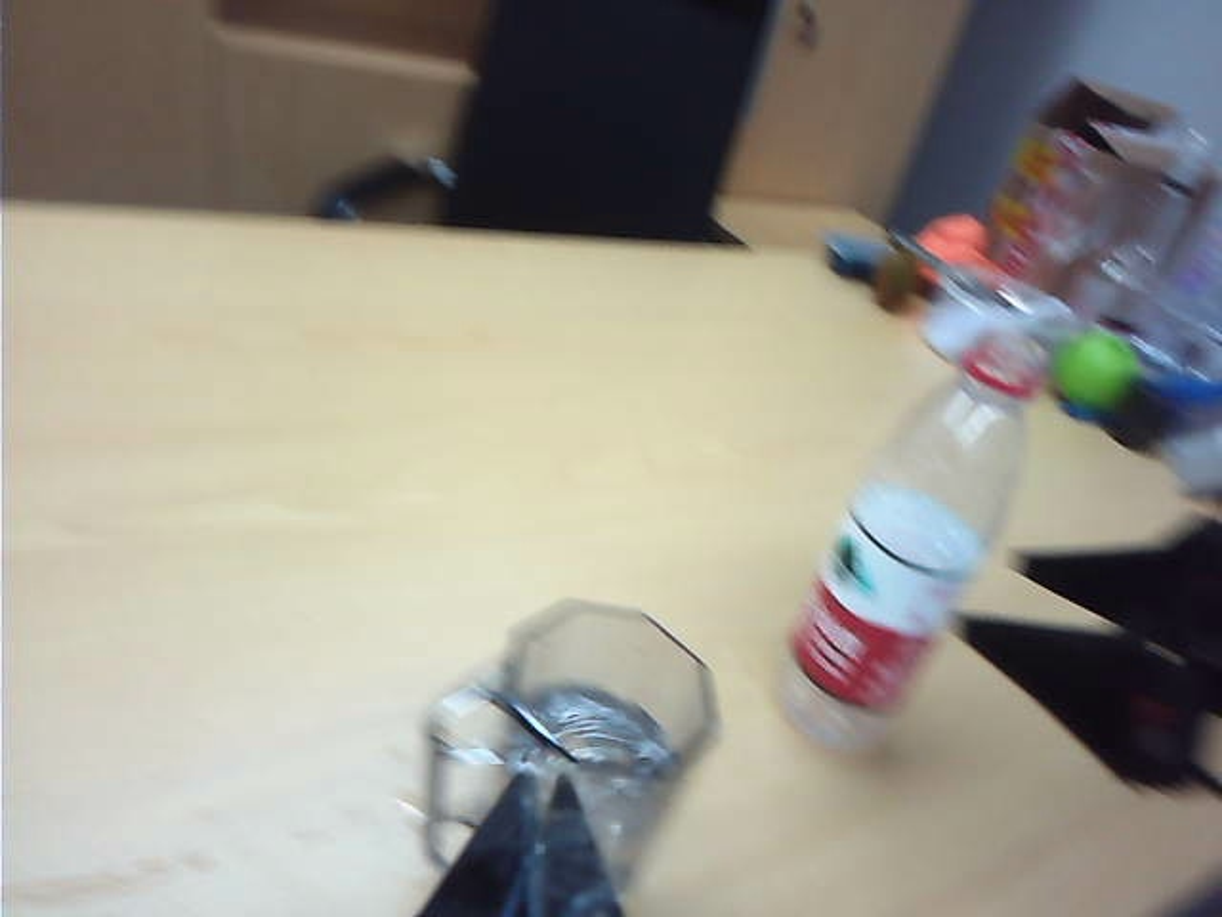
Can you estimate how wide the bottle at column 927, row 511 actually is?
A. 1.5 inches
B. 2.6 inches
B
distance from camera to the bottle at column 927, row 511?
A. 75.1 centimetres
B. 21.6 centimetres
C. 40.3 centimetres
C
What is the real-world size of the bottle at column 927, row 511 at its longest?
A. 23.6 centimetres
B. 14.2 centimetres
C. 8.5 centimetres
A
